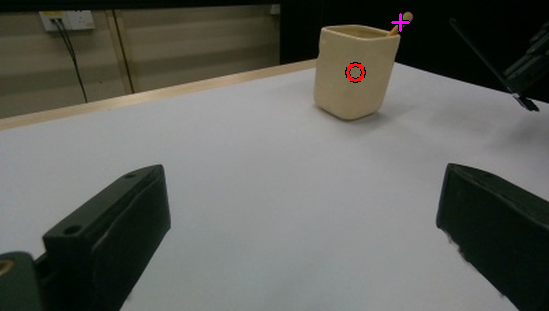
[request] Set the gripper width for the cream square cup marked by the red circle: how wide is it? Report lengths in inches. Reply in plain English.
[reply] I'd estimate 4.0 inches.
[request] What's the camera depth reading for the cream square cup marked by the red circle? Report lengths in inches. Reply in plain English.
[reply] Depth: 13.7 inches.
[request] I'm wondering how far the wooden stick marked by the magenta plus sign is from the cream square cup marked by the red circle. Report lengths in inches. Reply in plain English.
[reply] It's about 3.5 inches.
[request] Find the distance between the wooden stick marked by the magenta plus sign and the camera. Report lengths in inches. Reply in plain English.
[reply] It's roughly 13.9 inches from the lens.
